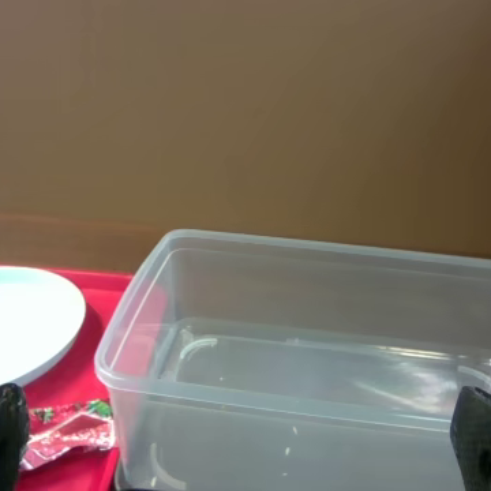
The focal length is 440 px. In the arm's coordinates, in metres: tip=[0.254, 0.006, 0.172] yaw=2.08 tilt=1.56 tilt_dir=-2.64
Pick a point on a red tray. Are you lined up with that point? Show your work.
Red tray: at (60, 383)
Spot straight below the gripper: below the picture
Gap right in the picture ≈ -0.126 m
Gap up in the picture ≈ 0.189 m
Picture right, in the arm's axes = (cos(yaw), sin(yaw)) = (cos(2.08), sin(2.08)) = (-0.487, 0.873)
Picture up, in the arm's axes = (-sin(yaw), cos(yaw)) = (-0.873, -0.487)
Move = gap right · picture right + gap up · picture up = -0.126 · (-0.487, 0.873) + 0.189 · (-0.873, -0.487) = (-0.104, -0.202) m
Goal = tip + move = (0.254, 0.006) + (-0.104, -0.202) = (0.150, -0.196) m
Distance to move = √((-0.104)² + (-0.202)²) = 0.227 m
Lined up (within 0.02 m)? 0.227 ≥ 0.02, so no
